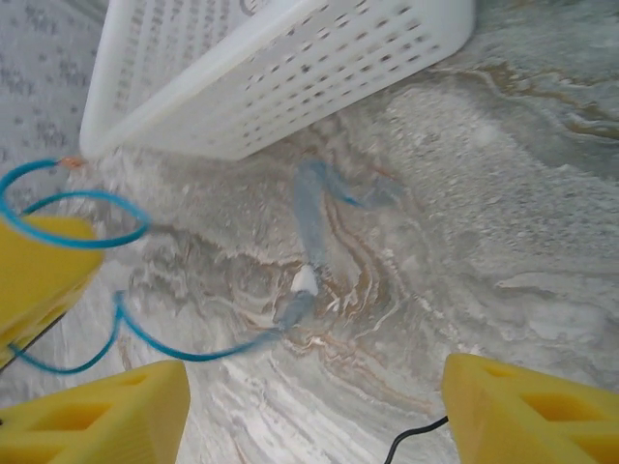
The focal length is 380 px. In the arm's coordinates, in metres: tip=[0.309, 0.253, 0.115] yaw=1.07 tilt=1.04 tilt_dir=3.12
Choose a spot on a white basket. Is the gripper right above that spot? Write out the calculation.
White basket: pixel (203, 77)
Where the gripper would land: (456, 385)
Gap right in the picture ~ -0.047 m
Gap up in the picture ~ 0.121 m
Picture right, in the arm's axes = (cos(yaw), sin(yaw)) = (cos(1.07), sin(1.07)) = (0.480, 0.877)
Picture up, in the arm's axes = (-sin(yaw), cos(yaw)) = (-0.877, 0.480)
Move = gap right * picture right + gap up * picture up = -0.047 * (0.480, 0.877) + 0.121 * (-0.877, 0.480) = (-0.129, 0.017) m
New position = tip + move = (0.309, 0.253) + (-0.129, 0.017) = (0.180, 0.270) m
Length of the move = sqrt((-0.129)**2 + 0.017**2) = 0.130 m
Lined up (within 0.02 m)? 0.130 >= 0.02, so no
